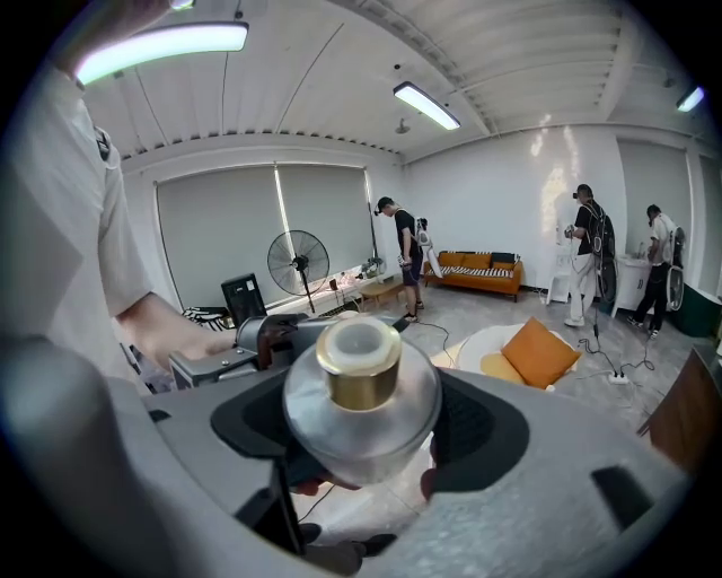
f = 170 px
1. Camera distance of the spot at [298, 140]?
2.12 meters.
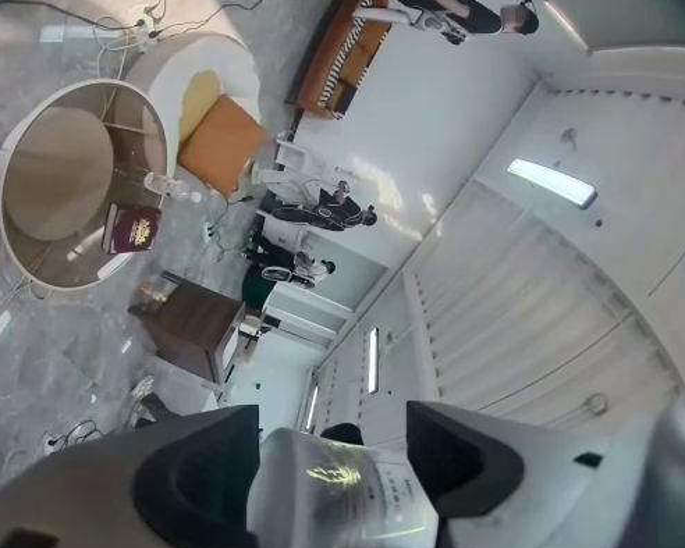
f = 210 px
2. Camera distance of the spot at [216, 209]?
2.04 meters.
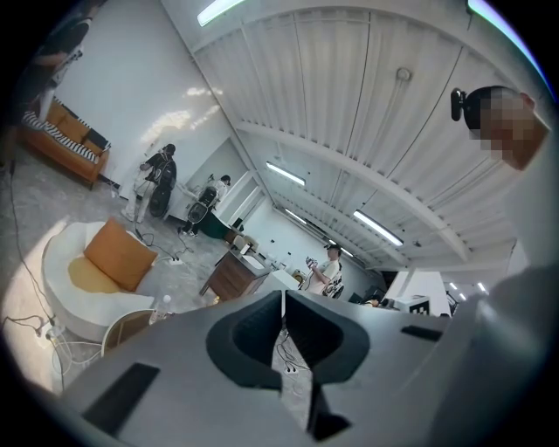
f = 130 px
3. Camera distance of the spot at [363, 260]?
4.67 meters.
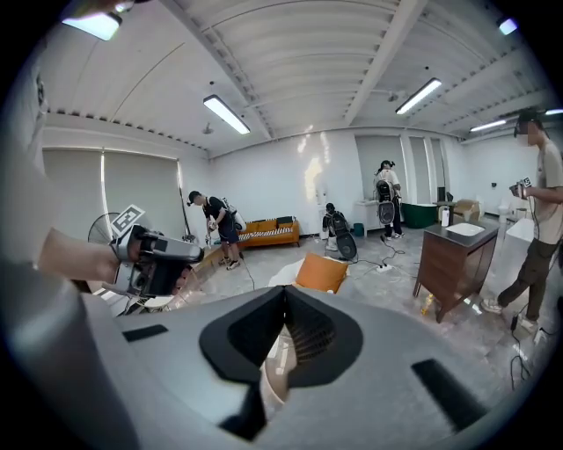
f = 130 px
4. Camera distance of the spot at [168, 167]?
2.52 meters.
